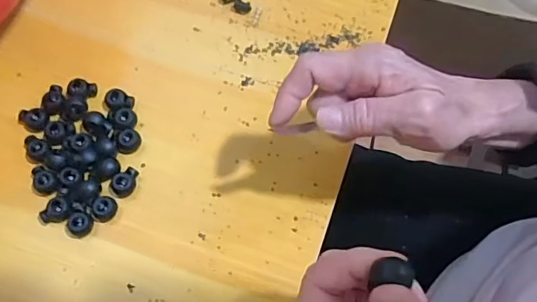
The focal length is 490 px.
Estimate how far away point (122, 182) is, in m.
0.362
